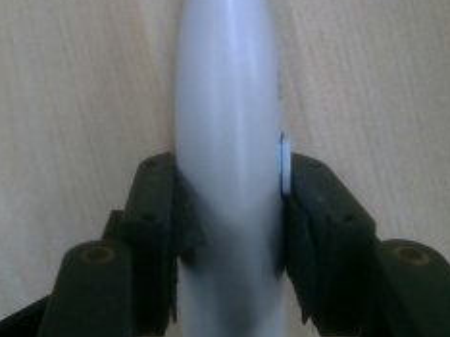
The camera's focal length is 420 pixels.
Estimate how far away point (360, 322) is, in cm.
7.4
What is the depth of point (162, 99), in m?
0.12
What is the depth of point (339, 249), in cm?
7.1
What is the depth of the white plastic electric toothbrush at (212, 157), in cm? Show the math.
Actual size ≈ 2.2 cm
Endpoints: (177, 158), (277, 157)
Size in pixels = √((277 - 177)² + (158 - 157)²) = 100 px
Distance from the camera = focal length · actual size / size in pixels = 420 · 2.2 / 100 = 9.2 cm
